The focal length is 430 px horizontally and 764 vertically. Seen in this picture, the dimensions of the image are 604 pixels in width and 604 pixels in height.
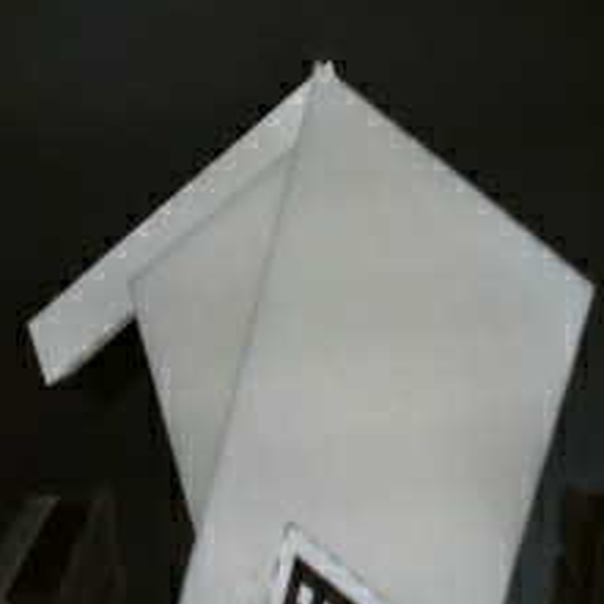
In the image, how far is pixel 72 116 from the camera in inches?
9.76

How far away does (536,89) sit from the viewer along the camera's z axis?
0.247 metres

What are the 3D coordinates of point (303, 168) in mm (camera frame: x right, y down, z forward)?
(0, -15, 84)

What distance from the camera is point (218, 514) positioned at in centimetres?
8.8

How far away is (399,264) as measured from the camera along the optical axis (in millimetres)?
85

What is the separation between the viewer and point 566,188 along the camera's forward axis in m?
0.248

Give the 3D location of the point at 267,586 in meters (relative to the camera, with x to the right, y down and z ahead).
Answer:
(-0.007, 0.033, 0.089)

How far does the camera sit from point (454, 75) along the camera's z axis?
0.247 m

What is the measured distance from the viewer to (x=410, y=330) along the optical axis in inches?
3.40

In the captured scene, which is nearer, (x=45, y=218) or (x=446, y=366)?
(x=446, y=366)

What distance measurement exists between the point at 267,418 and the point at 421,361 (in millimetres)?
31

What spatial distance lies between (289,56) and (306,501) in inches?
7.45

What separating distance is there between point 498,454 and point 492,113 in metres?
0.191

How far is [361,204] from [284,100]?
6.82 inches

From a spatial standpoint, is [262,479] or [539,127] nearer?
[262,479]

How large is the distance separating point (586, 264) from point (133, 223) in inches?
10.38

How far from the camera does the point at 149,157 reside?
0.250 metres

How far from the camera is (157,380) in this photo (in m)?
0.119

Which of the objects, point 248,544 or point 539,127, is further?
point 539,127

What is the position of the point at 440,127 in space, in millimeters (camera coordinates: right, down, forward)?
(80, -56, 248)

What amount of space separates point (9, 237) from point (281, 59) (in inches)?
6.54
